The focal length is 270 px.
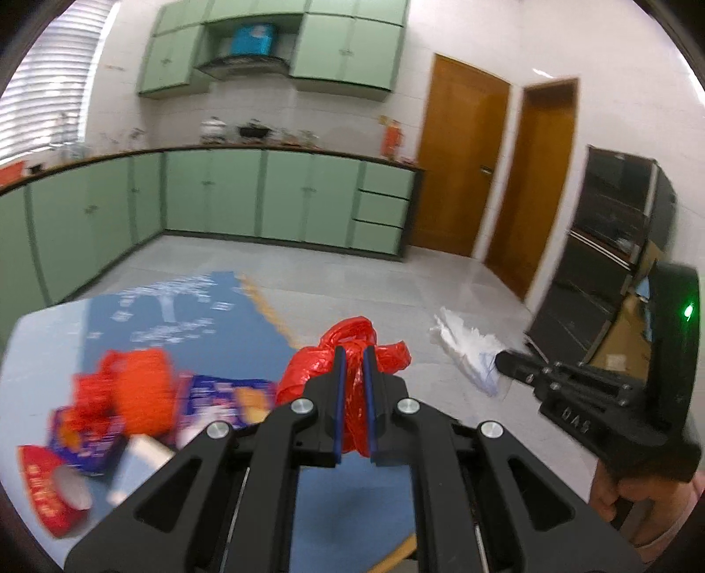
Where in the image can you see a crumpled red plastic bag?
[347, 352]

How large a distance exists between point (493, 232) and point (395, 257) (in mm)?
1228

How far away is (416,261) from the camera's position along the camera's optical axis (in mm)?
2309

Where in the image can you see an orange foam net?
(141, 388)

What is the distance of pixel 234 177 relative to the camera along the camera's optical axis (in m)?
1.801

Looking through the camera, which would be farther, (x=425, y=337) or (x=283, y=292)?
(x=283, y=292)

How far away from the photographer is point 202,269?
61.23 inches

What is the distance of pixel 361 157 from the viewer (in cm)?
179.3

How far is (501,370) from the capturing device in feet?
0.581

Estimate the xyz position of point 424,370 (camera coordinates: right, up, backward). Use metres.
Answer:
(0.300, -0.350, -1.114)

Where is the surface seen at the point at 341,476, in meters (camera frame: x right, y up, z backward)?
(-0.013, -0.178, -0.214)

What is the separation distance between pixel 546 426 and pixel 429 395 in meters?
0.582

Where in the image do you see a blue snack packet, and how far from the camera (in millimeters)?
[220, 397], 235 millimeters

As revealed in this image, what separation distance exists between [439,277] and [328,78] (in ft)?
5.900

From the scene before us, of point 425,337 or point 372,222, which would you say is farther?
point 372,222

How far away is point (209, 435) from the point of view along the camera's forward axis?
2.49 inches

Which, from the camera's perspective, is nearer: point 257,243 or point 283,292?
point 283,292

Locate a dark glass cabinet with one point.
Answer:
(607, 247)

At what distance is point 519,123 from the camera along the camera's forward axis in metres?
2.010

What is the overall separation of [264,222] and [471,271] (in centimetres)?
186.3

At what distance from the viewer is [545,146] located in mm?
1748

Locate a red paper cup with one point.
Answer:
(52,489)

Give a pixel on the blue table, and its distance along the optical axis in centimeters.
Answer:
(211,326), 37.0 centimeters
